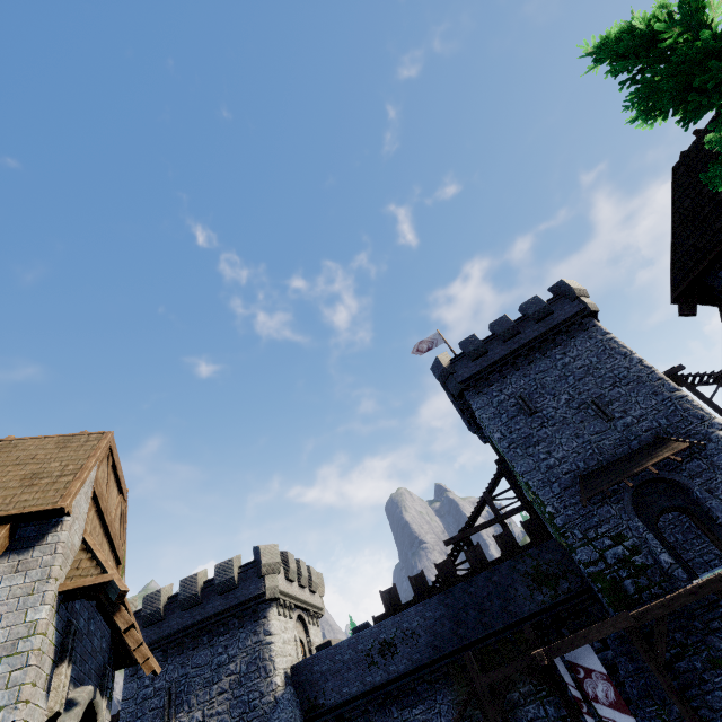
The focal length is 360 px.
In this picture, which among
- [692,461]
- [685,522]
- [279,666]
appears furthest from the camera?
[685,522]

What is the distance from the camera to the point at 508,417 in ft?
75.9

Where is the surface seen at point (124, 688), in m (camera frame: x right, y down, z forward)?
(-14.30, 19.83, 21.84)

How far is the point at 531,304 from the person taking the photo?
2555cm

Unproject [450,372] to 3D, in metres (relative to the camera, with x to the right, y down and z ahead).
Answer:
(6.44, 0.85, 25.92)

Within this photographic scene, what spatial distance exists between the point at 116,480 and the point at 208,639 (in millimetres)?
18474

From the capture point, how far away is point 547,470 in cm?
2055

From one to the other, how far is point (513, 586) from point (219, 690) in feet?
58.5

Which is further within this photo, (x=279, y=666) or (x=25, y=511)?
(x=279, y=666)

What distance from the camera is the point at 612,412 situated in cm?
2059

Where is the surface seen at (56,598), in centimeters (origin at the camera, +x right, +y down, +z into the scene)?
(-483, 377, 574)

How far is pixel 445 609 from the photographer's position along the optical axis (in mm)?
20594

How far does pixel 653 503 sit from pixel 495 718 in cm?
1246

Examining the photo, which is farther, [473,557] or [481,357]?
[481,357]

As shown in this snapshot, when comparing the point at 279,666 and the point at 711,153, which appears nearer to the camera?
the point at 711,153

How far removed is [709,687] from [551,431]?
37.7 ft

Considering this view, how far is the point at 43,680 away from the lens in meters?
5.21

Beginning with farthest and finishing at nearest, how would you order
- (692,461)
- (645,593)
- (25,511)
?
(692,461) > (645,593) > (25,511)

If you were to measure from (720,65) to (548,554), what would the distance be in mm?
22202

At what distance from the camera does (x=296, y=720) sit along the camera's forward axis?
19344 millimetres

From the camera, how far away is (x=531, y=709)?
57.3ft

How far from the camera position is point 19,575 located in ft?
18.4

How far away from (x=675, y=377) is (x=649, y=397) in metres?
6.14
